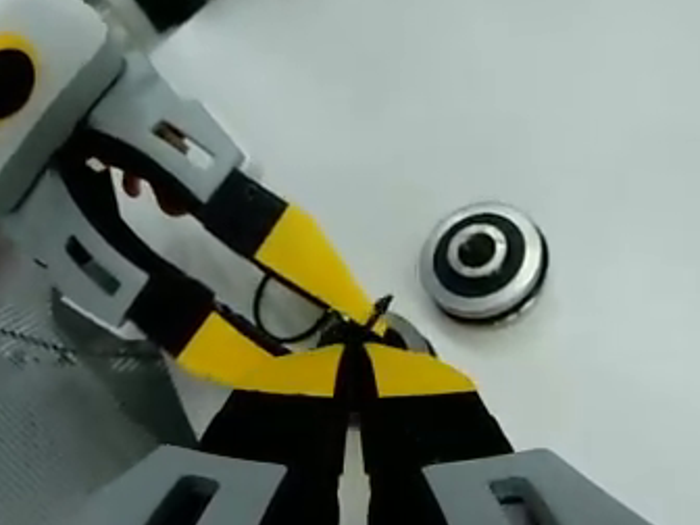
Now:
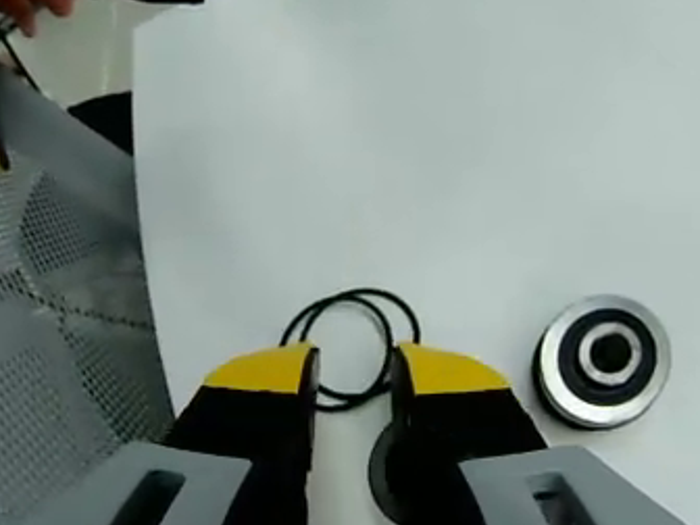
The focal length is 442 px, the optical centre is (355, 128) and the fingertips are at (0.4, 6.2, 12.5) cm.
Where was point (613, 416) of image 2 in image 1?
[495, 304]
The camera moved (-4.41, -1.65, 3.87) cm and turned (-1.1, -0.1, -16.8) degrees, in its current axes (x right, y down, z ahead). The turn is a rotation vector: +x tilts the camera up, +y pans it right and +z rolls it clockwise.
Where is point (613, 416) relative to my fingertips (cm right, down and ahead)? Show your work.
In image 1: (495, 304)
Lens distortion: too large to triangulate
Depth by eye ~ 8.5 cm
Right of the camera ~ 6.9 cm
Down from the camera ~ 7.7 cm
From the fingertips = (right, down, depth) - fingertips = (6.9, 7.7, 8.5) - (0.4, 6.2, 12.5) = (6.5, 1.5, -4.0) cm
Is that point where the fingertips would close? no
